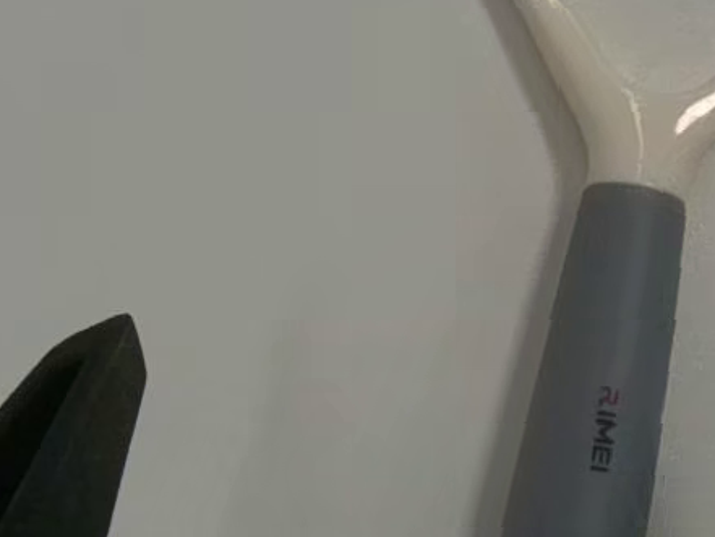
### From where the camera sits, does the point at (542, 523) lie nearer than the point at (148, 505)?
A) Yes
B) No
A) Yes

### Of the point at (96, 446) and the point at (171, 41), which has the smaller depth?
A) the point at (171, 41)
B) the point at (96, 446)
B) the point at (96, 446)

### Checking: how far is the point at (634, 172) from my camera right now?
A) 0.18 m
B) 1.62 m
C) 0.37 m
D) 0.78 m
A) 0.18 m

### How far from the camera would you say the point at (344, 158) is?
A) 0.33 m
B) 0.20 m
B) 0.20 m

